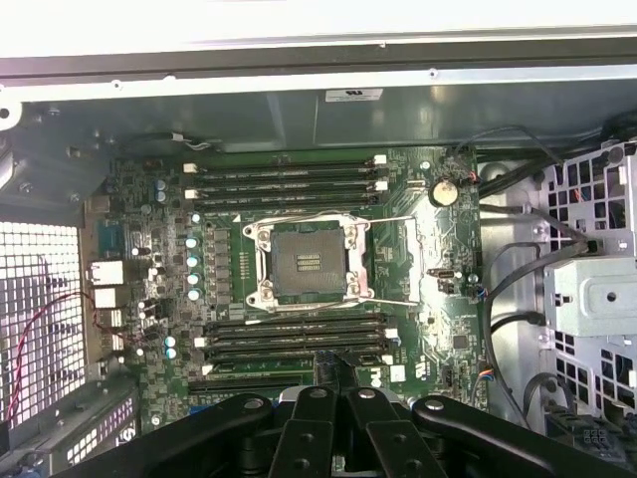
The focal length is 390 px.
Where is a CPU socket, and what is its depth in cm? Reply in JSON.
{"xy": [311, 268], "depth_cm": 31.6}
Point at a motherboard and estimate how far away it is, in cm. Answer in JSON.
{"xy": [262, 261], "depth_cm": 31.5}
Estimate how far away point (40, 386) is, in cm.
23.0
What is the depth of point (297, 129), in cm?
26.9
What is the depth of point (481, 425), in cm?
9.1
